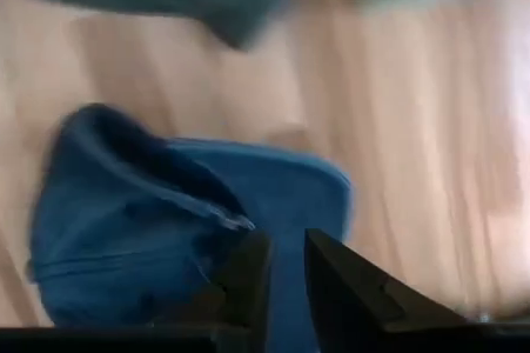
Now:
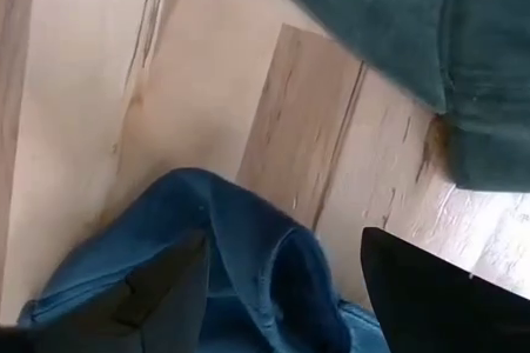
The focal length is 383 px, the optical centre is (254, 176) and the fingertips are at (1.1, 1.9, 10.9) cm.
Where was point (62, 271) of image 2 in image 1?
[36, 230]
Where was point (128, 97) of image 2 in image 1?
[14, 113]
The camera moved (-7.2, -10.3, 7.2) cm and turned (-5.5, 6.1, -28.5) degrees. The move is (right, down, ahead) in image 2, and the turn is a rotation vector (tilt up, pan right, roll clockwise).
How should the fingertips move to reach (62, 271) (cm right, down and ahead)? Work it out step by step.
Match in image 1: (36, 230)
Lens distortion: small
With the camera's turn undone = (36, 230) rotated by (5.5, -6.1, 28.5) degrees = (-12, 68)
Shift in y = 68 - 271 = -203 px
Pixels from centre = 68 - 176 = -108 px
Depth = (focal length × move down - pixels from centre × move ahead) / shift = (383 × (-10.3) - (-108) × 7.2) / (-203) = (-3944.9 - (-777.6)) / (-203) = -3167.3 / (-203) = 15.6 cm
Right of the camera = (x - centre x) × depth / focal length = (62 - 254) × 15.6 / 383 = -7.8 cm
Down from the camera = (y - centre y) × depth / focal length = (271 - 176) × 15.6 / 383 = 3.9 cm
From the fingertips = (right, down, depth) - fingertips = (-7.8, 3.9, 15.6) - (1.1, 1.9, 10.9) = (-8.9, 2.0, 4.7) cm
Between the fingers? no
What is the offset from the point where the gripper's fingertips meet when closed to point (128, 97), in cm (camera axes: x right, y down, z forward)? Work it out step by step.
Match in image 1: (14, 113)
Lens distortion: small
With the camera's turn undone = (14, 113) rotated by (5.5, -6.1, 28.5) degrees = (22, -61)
Shift in y = -61 - 97 = -158 px
Pixels from centre = -61 - 176 = -237 px
Depth = (focal length × move down - pixels from centre × move ahead) / shift = (383 × (-10.3) - (-237) × 7.2) / (-158) = (-3944.9 - (-1706.4)) / (-158) = -2238.5 / (-158) = 14.2 cm
Right of the camera = (x - centre x) × depth / focal length = (128 - 254) × 14.2 / 383 = -4.7 cm
Down from the camera = (y - centre y) × depth / focal length = (97 - 176) × 14.2 / 383 = -2.9 cm
From the fingertips = (right, down, depth) - fingertips = (-4.7, -2.9, 14.2) - (1.1, 1.9, 10.9) = (-5.8, -4.8, 3.3) cm
Between the fingers? no
